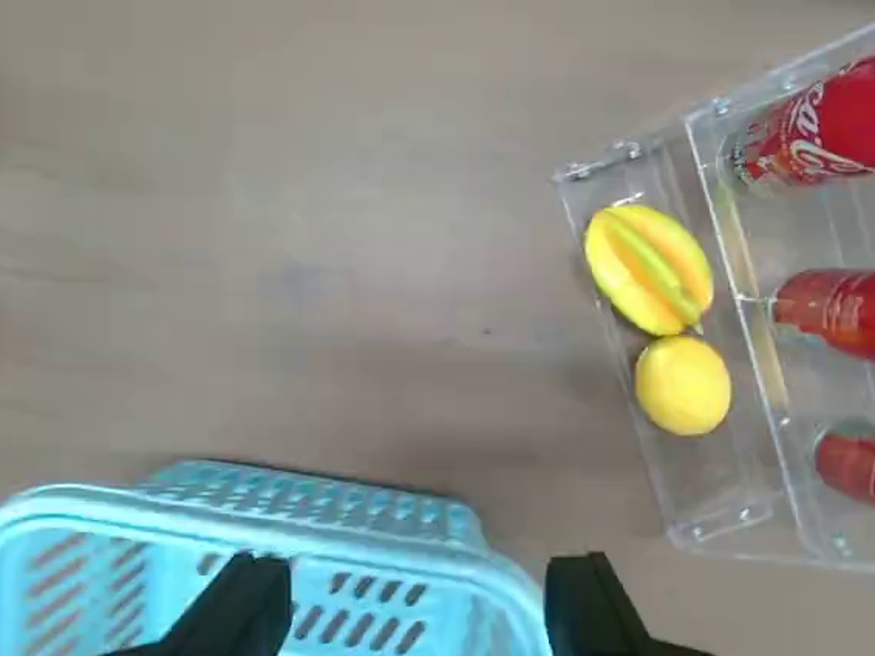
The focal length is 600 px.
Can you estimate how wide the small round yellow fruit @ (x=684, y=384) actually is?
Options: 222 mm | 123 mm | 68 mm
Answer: 68 mm
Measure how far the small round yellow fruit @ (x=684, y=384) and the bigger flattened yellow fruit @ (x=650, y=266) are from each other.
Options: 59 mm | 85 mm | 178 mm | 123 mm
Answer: 85 mm
